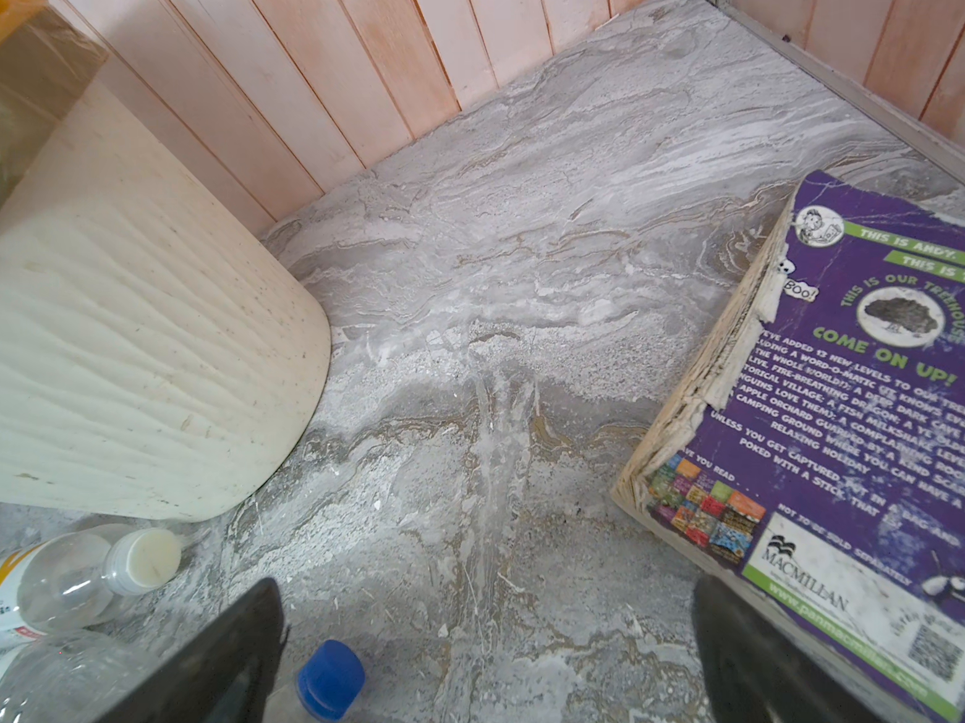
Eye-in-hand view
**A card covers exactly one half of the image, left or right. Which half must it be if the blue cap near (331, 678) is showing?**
right

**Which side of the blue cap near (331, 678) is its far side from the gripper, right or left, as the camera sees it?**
left

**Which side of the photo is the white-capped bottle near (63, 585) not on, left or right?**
right

